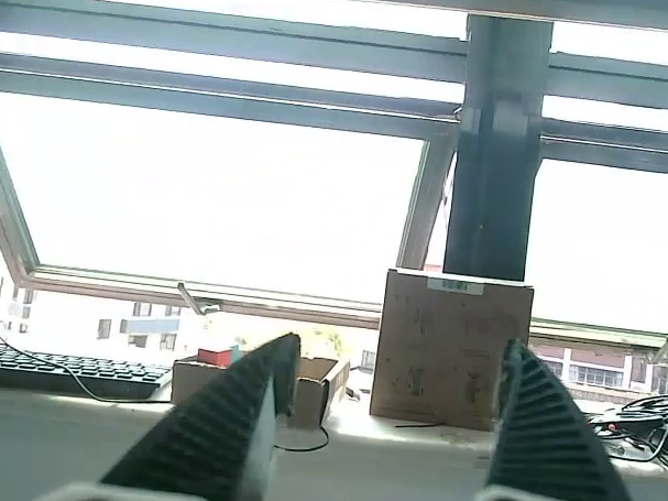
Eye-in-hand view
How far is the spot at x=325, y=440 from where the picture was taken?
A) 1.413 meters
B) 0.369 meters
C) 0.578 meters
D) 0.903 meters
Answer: C)
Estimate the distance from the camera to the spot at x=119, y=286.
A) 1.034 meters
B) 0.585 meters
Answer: A)
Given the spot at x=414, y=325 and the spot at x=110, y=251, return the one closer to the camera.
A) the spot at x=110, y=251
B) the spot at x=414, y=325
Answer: B)
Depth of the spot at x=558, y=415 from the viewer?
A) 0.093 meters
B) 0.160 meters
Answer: A)
